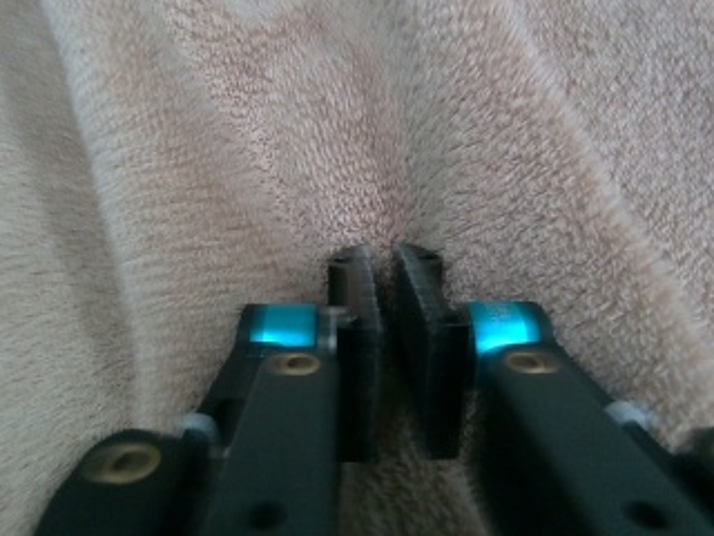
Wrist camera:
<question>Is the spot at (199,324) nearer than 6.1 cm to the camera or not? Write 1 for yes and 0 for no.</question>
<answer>0</answer>
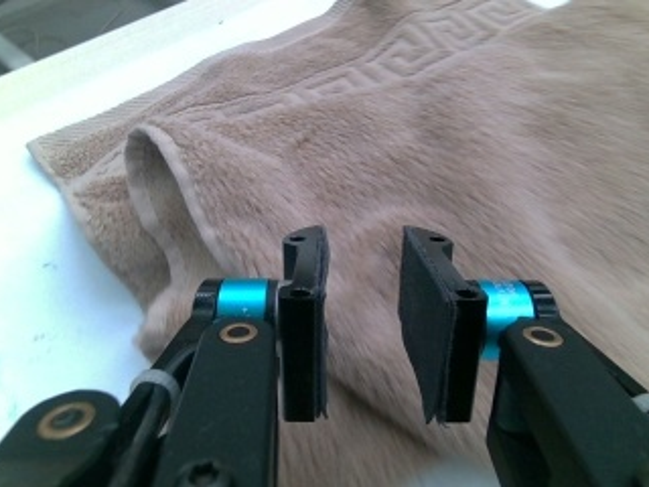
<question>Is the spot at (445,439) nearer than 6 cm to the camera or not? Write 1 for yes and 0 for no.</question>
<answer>0</answer>
